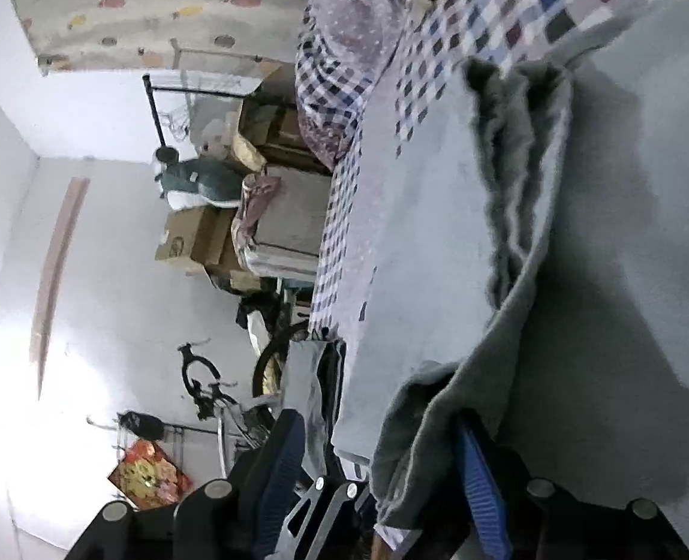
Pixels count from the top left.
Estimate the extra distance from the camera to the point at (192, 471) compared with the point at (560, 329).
169.6 cm
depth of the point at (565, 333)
12.7 cm
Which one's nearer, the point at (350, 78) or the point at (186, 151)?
the point at (350, 78)
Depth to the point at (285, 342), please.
175.6 cm
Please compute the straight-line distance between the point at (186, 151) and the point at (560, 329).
208.7 cm
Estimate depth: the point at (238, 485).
7.6 cm
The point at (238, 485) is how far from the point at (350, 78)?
93.9 cm
